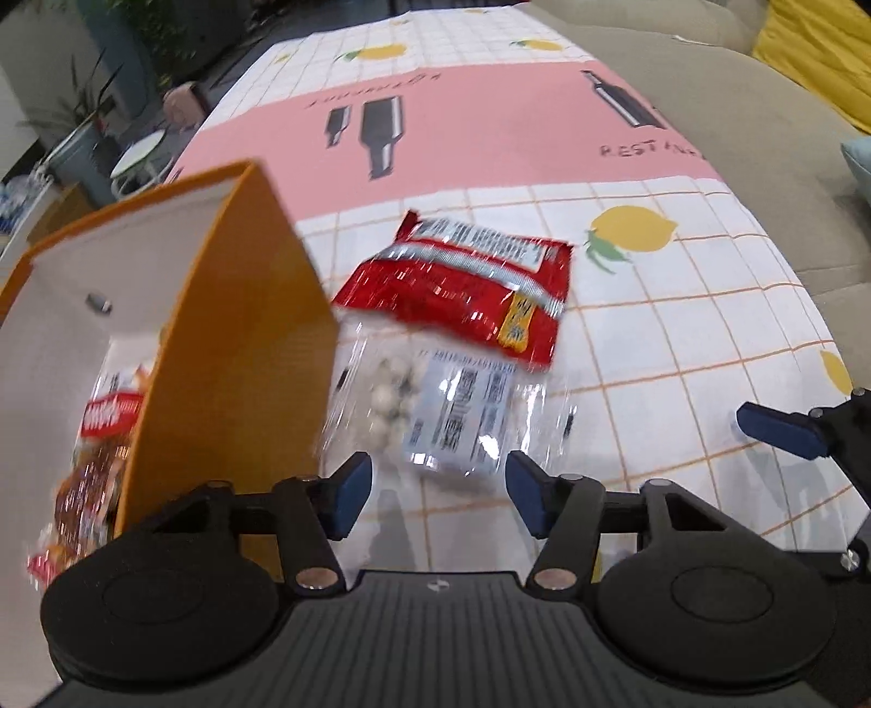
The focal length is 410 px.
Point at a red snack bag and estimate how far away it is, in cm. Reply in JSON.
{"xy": [497, 288], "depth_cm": 20.1}
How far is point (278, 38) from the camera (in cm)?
220.9
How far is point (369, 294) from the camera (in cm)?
21.8
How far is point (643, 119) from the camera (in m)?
0.312
